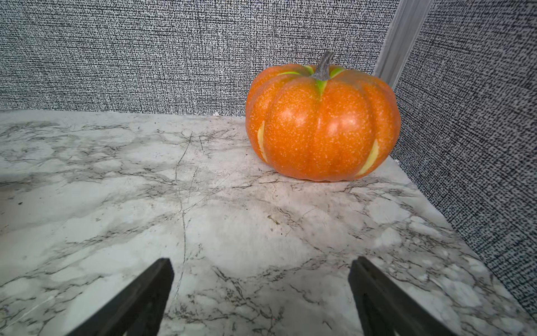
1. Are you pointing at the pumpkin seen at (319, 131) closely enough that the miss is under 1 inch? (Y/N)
N
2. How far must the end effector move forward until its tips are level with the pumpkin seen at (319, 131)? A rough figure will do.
5 inches
